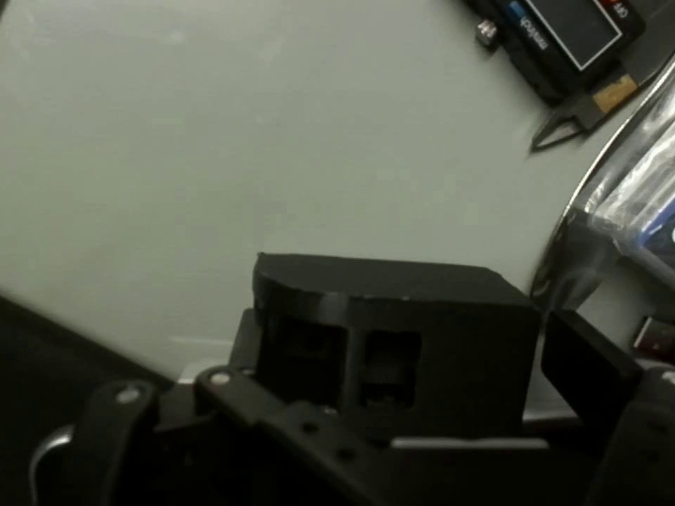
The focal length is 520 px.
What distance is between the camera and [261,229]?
179mm

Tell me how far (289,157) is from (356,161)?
0.023 metres

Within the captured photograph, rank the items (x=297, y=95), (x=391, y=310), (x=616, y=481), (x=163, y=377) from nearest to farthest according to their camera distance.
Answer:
(x=616, y=481) → (x=391, y=310) → (x=297, y=95) → (x=163, y=377)

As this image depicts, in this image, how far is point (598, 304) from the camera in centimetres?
18.8

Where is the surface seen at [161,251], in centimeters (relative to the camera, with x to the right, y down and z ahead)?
(-6.2, -0.1, 17.9)

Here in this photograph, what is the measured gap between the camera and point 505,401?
14.4 cm

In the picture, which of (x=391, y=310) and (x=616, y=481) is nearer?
(x=616, y=481)

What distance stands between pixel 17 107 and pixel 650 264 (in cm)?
20.3

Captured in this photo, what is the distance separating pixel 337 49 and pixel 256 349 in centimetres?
9.8

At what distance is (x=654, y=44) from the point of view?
0.547 ft

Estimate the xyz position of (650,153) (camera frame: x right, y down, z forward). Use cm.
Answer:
(9.7, -3.1, 16.6)

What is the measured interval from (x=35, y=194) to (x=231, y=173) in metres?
0.067

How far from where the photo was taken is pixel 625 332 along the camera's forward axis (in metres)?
0.191

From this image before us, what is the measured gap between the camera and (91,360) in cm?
17.9

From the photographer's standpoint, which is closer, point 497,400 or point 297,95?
point 497,400

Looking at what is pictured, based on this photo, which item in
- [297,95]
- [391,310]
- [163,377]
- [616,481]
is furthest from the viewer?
[163,377]

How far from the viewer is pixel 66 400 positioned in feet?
0.554

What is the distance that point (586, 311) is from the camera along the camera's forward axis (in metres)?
0.189

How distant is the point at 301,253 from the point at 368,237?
0.079ft

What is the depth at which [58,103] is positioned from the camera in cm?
16.3

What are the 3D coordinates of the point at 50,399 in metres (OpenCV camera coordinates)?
(-0.096, 0.049, 0.167)

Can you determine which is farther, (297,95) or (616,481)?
(297,95)

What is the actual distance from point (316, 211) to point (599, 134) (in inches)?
3.78
